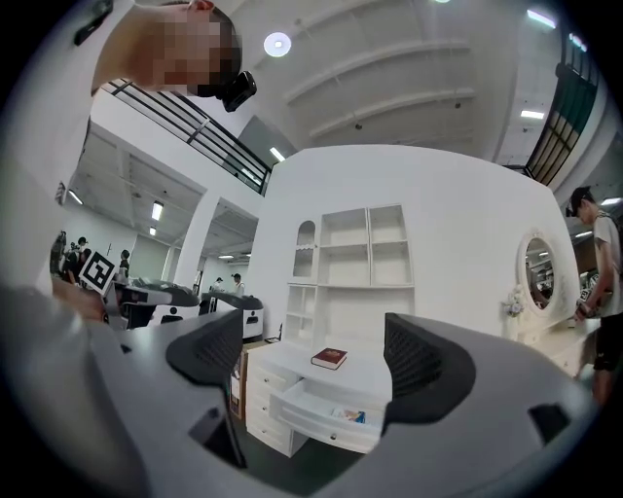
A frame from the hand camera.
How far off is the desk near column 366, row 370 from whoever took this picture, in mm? Estimated at 662 mm.
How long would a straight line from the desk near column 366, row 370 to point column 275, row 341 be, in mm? Best guess: 899 mm.
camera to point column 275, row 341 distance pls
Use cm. Maybe 123.7 cm.
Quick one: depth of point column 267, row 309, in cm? It's about 166.7 cm away.
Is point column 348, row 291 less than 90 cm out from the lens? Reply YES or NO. NO
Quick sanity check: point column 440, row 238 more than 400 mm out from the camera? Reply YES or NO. YES
